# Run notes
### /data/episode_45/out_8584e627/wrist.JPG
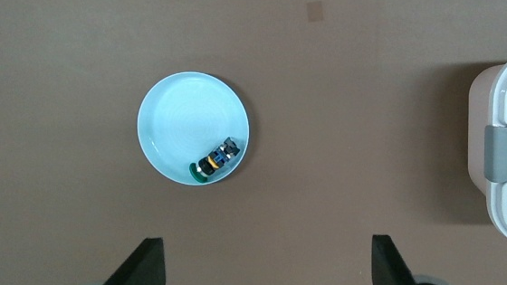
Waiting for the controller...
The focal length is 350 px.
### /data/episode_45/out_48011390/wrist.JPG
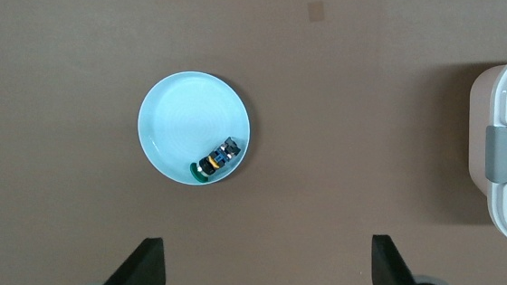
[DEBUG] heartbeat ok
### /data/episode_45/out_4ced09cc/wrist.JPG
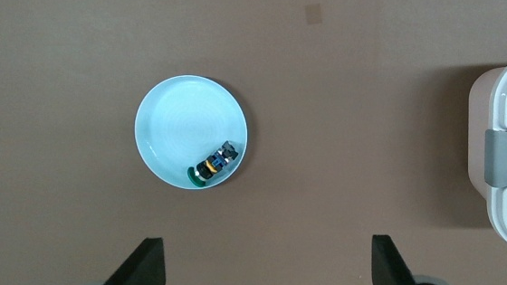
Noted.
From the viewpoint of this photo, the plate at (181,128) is 57.7 cm away.
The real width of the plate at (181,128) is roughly 18.5 cm.
